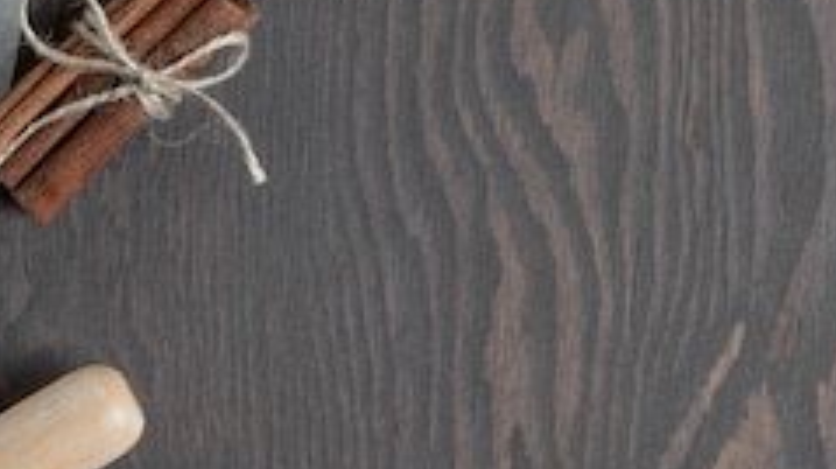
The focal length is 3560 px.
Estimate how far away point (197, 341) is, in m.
1.063
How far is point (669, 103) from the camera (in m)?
1.080
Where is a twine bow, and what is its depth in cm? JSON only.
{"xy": [127, 75], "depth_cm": 103.3}
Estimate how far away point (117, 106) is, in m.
1.044
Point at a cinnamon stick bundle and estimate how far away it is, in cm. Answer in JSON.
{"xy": [103, 131], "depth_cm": 104.4}
